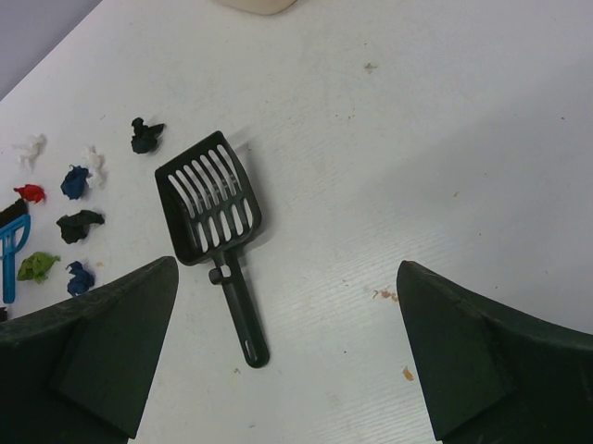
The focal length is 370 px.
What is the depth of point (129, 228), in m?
0.449
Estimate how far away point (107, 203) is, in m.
0.477
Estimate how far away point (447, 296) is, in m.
0.103
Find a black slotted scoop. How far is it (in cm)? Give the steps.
Pixel: (213, 215)
Edge pixels: (190, 148), (262, 365)
Apparent span = √((262 − 190)² + (365 − 148)²) = 229 px
Real span ≈ 22.3 cm
Distance from the camera = focal length × real span ÷ apparent span = 370 × 22.3 ÷ 229 = 36.0 cm
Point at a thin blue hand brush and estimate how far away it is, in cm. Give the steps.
Pixel: (15, 217)
Edge pixels: (15, 203), (15, 297)
Apparent span = 297 − 203 = 94 px
Real span ≈ 14.9 cm
Distance from the camera = focal length × real span ÷ apparent span = 370 × 14.9 ÷ 94 = 58.6 cm
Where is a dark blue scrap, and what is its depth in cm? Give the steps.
Pixel: (72, 187)
Edge pixels: (69, 197), (79, 167)
Apparent span = √((79 − 69)² + (197 − 167)²) = 32 px
Real span ≈ 4.5 cm
Distance from the camera = focal length × real span ÷ apparent span = 370 × 4.5 ÷ 32 = 52.0 cm
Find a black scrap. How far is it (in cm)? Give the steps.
Pixel: (145, 139)
Edge pixels: (140, 153), (147, 126)
Apparent span = √((147 − 140)² + (153 − 126)²) = 28 px
Real span ≈ 3.4 cm
Distance from the camera = focal length × real span ÷ apparent span = 370 × 3.4 ÷ 28 = 44.9 cm
